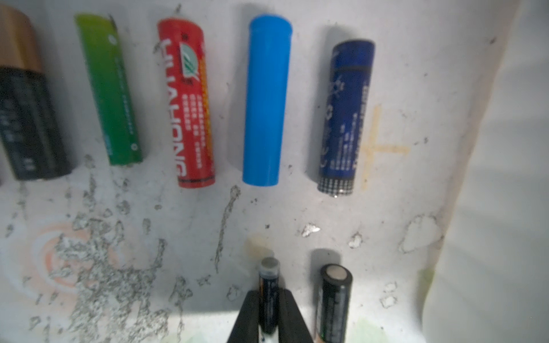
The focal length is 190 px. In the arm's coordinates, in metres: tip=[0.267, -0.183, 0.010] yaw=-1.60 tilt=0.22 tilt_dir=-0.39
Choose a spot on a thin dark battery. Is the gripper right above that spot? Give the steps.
Thin dark battery: pixel (269, 267)
Spot straight below the gripper: (269, 290)
Gap right in the picture: about 0.000 m
Gap up in the picture: about 0.017 m
Picture right, in the arm's axes = (cos(yaw), sin(yaw)) = (cos(-1.60), sin(-1.60)) = (-0.029, -1.000)
Picture up, in the arm's axes = (-sin(yaw), cos(yaw)) = (1.000, -0.029)
Move = gap right * picture right + gap up * picture up = 0.000 * (-0.029, -1.000) + 0.017 * (1.000, -0.029) = (0.017, 0.000) m
Goal = tip + move = (0.267, -0.183) + (0.017, 0.000) = (0.284, -0.183) m
Length of the move = sqrt(0.017^2 + 0.000^2) = 0.017 m
Lined up (within 0.02 m)? 0.017 < 0.02, so yes
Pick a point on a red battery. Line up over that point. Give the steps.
Red battery: pixel (181, 36)
Spot straight below the gripper: (269, 290)
Gap right in the picture: about -0.026 m
Gap up in the picture: about 0.096 m
Picture right, in the arm's axes = (cos(yaw), sin(yaw)) = (cos(-1.60), sin(-1.60)) = (-0.029, -1.000)
Picture up, in the arm's axes = (-sin(yaw), cos(yaw)) = (1.000, -0.029)
Move = gap right * picture right + gap up * picture up = -0.026 * (-0.029, -1.000) + 0.096 * (1.000, -0.029) = (0.097, 0.023) m
Goal = tip + move = (0.267, -0.183) + (0.097, 0.023) = (0.364, -0.160) m
Length of the move = sqrt(0.097^2 + 0.023^2) = 0.100 m
Already lined up (within 0.02 m)? 0.100 >= 0.02, so no
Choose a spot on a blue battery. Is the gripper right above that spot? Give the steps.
Blue battery: pixel (351, 62)
Spot straight below the gripper: (269, 290)
Gap right in the picture: about 0.024 m
Gap up in the picture: about 0.091 m
Picture right, in the arm's axes = (cos(yaw), sin(yaw)) = (cos(-1.60), sin(-1.60)) = (-0.029, -1.000)
Picture up, in the arm's axes = (-sin(yaw), cos(yaw)) = (1.000, -0.029)
Move = gap right * picture right + gap up * picture up = 0.024 * (-0.029, -1.000) + 0.091 * (1.000, -0.029) = (0.090, -0.027) m
Goal = tip + move = (0.267, -0.183) + (0.090, -0.027) = (0.357, -0.210) m
Length of the move = sqrt(0.090^2 + (-0.027)^2) = 0.094 m
Lined up (within 0.02 m)? 0.094 >= 0.02, so no
